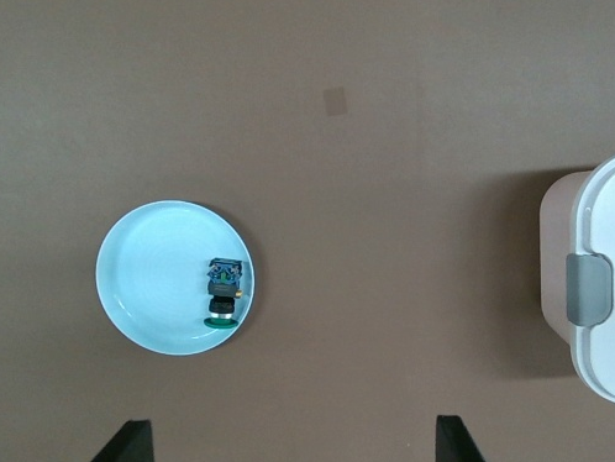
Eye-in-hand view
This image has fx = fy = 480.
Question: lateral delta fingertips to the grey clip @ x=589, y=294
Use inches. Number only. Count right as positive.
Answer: 9.2

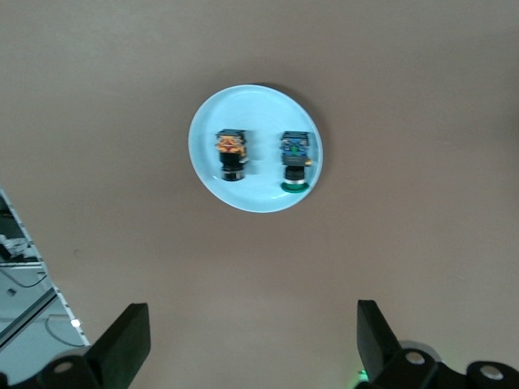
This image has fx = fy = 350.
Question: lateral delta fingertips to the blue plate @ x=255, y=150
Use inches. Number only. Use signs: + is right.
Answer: -0.8

